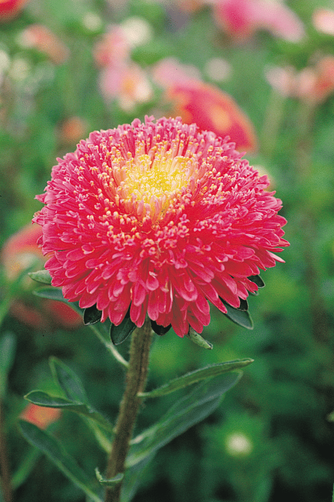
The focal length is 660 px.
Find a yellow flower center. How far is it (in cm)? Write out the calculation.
Location: (151, 180)
Endpoints: (114, 199), (195, 157)
Size in the image = sqrt((195 - 114)^2 + (199 - 157)^2) = 91 px
True size ≈ 3.0 cm
Distance = focal length * true size / size in the image = 660 * 3.0 / 91 = 21.8 cm
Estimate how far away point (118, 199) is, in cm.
20.2
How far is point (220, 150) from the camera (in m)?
0.212
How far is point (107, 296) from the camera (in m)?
0.187
